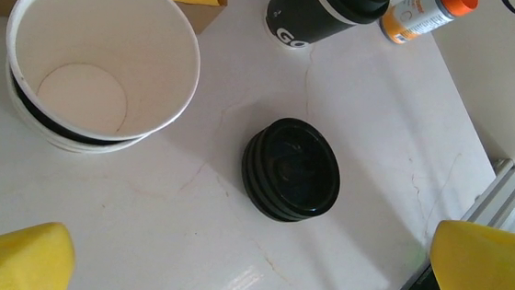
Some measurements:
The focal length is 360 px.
- Estimate the left/right move needed to align the gripper with the black lidded tumbler at x=316, y=11.
A) left: 60 mm B) right: 60 mm
- B
